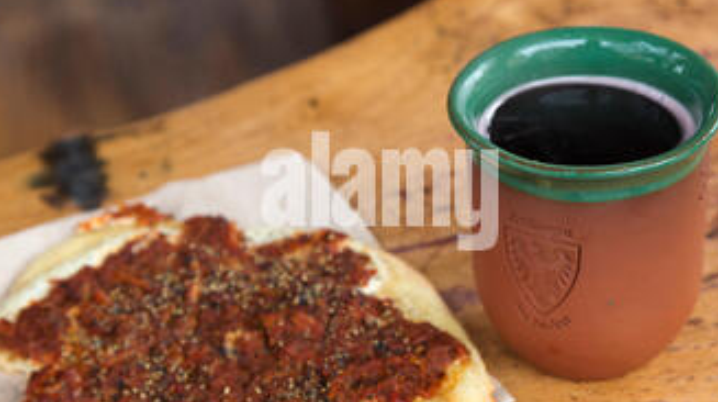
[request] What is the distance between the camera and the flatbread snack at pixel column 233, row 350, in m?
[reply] 0.542 meters
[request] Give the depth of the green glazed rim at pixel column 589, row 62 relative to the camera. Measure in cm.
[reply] 53.1 centimeters
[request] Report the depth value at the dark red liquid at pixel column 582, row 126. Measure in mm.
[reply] 513 millimeters
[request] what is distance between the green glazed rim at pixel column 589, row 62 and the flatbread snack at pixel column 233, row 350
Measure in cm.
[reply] 14.5 centimeters
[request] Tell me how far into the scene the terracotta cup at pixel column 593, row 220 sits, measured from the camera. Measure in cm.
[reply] 49.4 centimeters
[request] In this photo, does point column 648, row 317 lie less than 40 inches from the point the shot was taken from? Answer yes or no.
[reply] Yes
